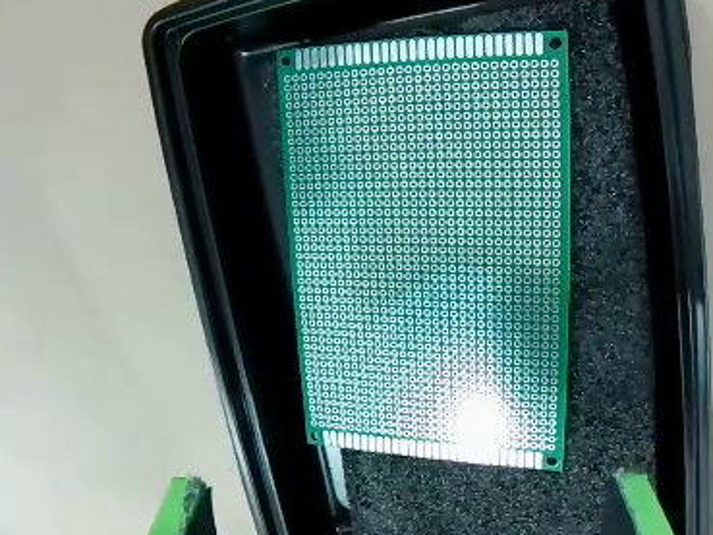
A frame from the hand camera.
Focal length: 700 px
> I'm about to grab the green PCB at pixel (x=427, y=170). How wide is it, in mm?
Approximately 80 mm.
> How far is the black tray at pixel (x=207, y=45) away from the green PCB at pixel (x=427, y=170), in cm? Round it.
7 cm or so.
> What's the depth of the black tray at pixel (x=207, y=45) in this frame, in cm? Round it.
About 18 cm.
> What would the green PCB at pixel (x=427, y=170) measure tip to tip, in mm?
Looks like 122 mm.
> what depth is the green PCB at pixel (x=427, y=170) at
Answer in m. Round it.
Approximately 0.18 m.
